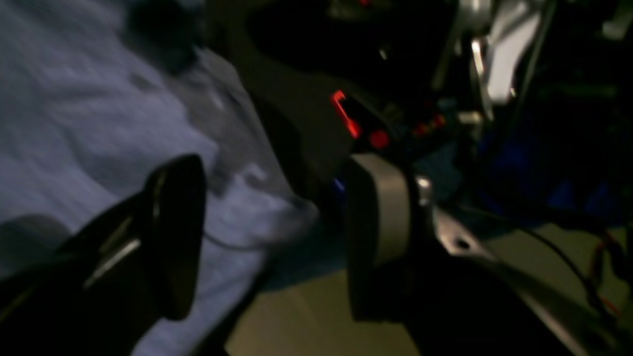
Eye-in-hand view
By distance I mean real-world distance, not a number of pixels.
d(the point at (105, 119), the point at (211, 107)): 2.8 inches
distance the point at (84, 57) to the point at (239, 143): 3.8 inches
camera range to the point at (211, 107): 9.5 inches
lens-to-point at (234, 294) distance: 7.9 inches
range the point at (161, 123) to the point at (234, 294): 4.0 inches
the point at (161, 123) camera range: 8.1 inches
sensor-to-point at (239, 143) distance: 9.8 inches
